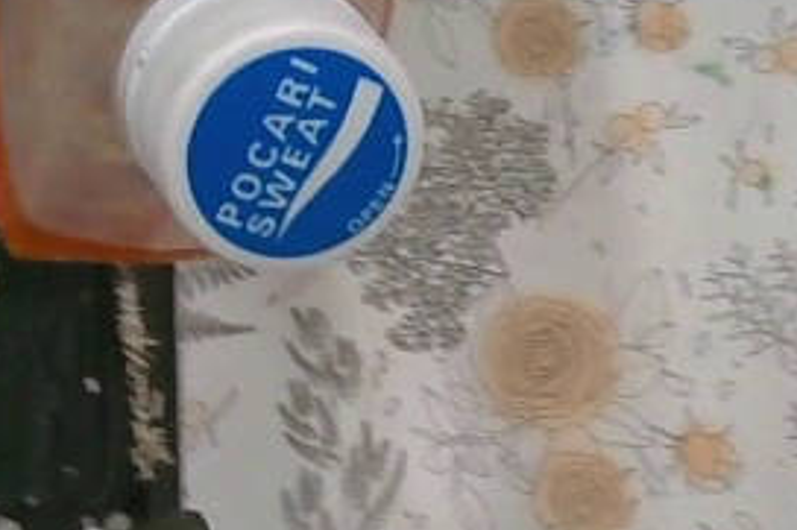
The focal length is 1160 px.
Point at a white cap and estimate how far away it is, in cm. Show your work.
Pixel: (271, 115)
Edges: (158, 190), (380, 36)
Apparent span = √((380 - 158)² + (190 - 36)²) = 270 px
Real span ≈ 2.8 cm
Depth = focal length × real span / apparent span = 1160 × 2.8 / 270 = 12.0 cm
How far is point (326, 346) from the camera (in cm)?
34.2
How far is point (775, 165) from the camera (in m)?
0.36
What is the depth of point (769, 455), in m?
0.34
